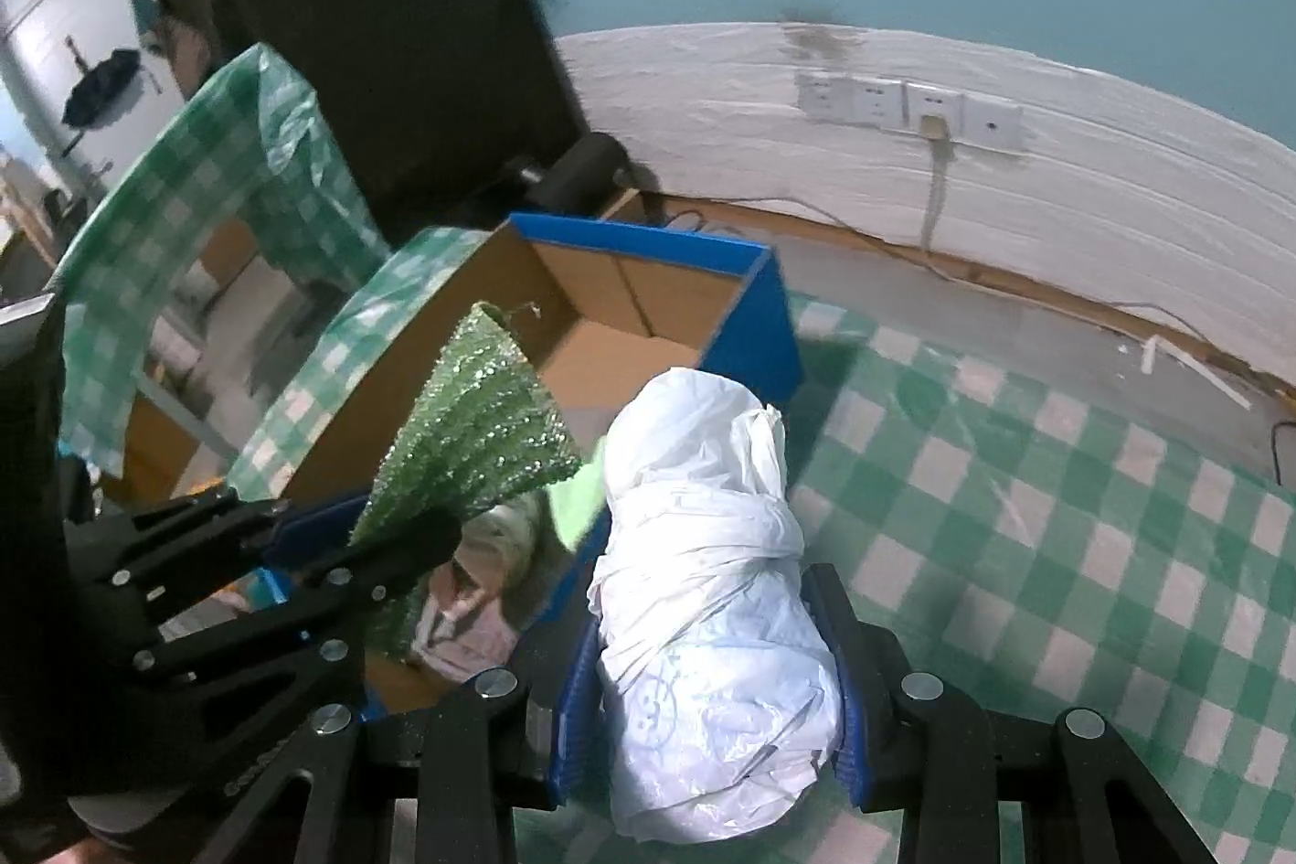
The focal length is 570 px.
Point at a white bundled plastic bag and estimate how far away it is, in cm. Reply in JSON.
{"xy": [718, 668], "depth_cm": 8.1}
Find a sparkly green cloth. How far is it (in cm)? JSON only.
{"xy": [484, 437], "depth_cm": 15.8}
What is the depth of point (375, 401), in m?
0.334
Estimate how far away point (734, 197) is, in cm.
100.9
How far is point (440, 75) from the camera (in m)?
0.708
